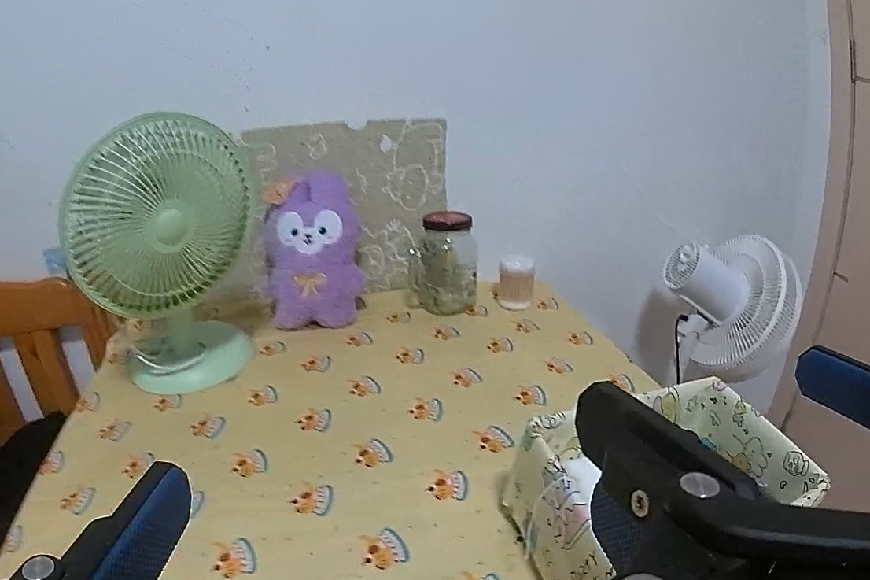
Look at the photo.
Question: Suppose someone exchanges the positions of the purple plush bunny and the green desk fan near (156, 202); where would the green desk fan near (156, 202) sit relative to the purple plush bunny in the photo, left or right?
A) right B) left
Answer: A

Question: To touch the purple plush bunny and then the green desk fan near (156, 202), should the gripper travel to the left or right?
A) right B) left
Answer: B

